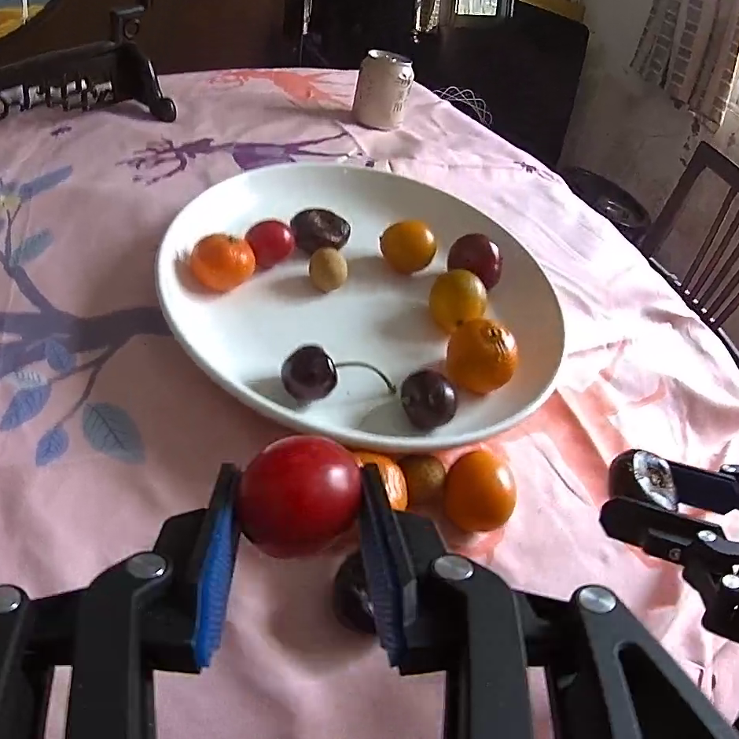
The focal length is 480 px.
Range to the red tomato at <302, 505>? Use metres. Approx. 0.104 m.
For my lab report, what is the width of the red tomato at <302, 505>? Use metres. Approx. 0.029 m.
